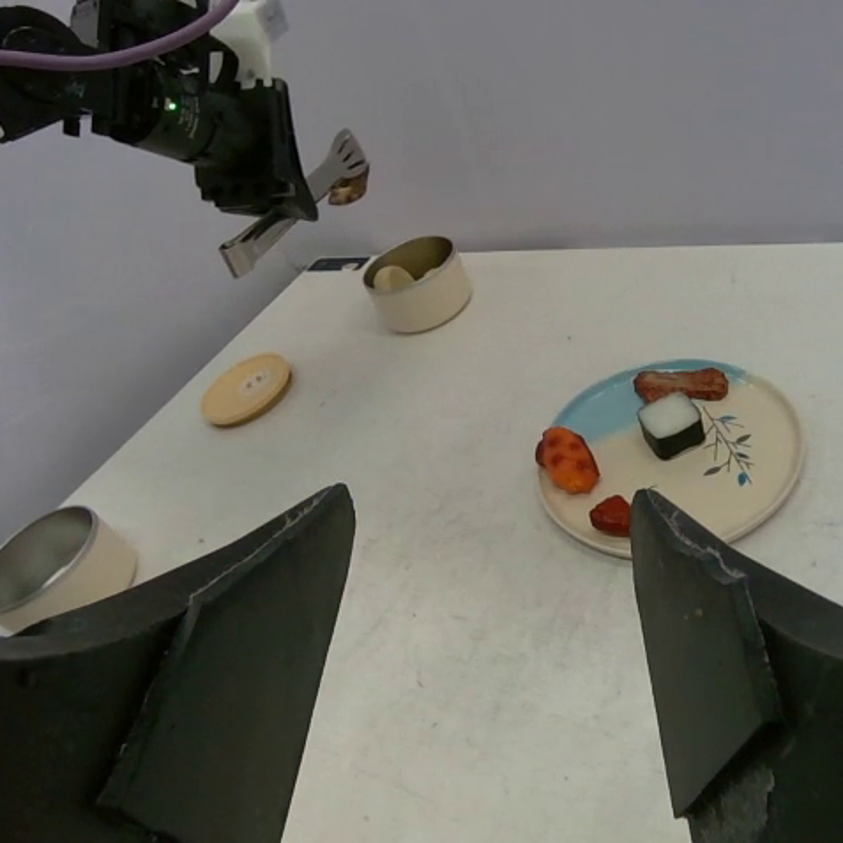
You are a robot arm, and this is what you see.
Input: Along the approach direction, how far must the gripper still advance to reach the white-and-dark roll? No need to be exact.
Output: 259 mm.
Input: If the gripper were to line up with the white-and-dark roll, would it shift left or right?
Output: Right.
